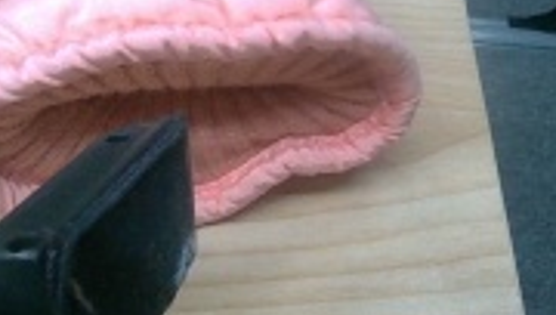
point (x=505, y=78) distance from lens (cm): 111.3
proximity winner point (x=143, y=4) vs point (x=523, y=84): point (x=143, y=4)
camera-to-point (x=359, y=254) distance (cm): 15.3
true distance point (x=359, y=254) to point (x=505, y=78) (cm): 104.2
point (x=69, y=78) depth estimate (cm): 12.6
